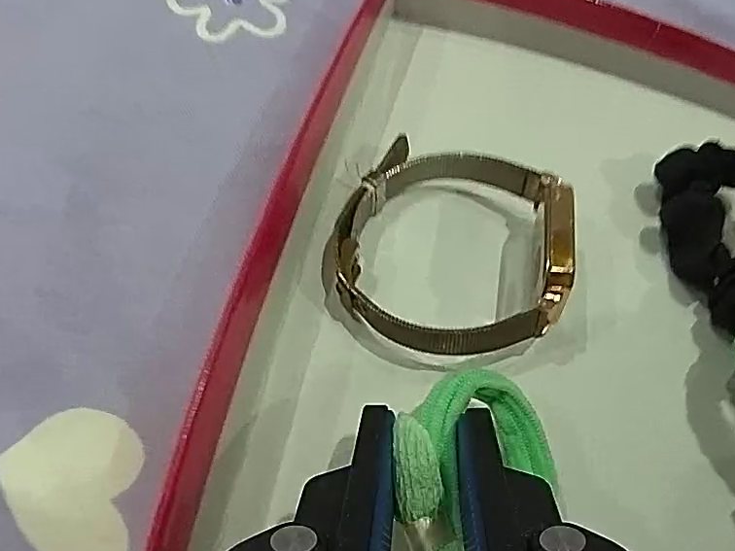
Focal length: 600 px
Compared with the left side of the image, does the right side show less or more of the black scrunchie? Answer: More.
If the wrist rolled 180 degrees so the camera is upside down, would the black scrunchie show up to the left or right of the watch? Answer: Left.
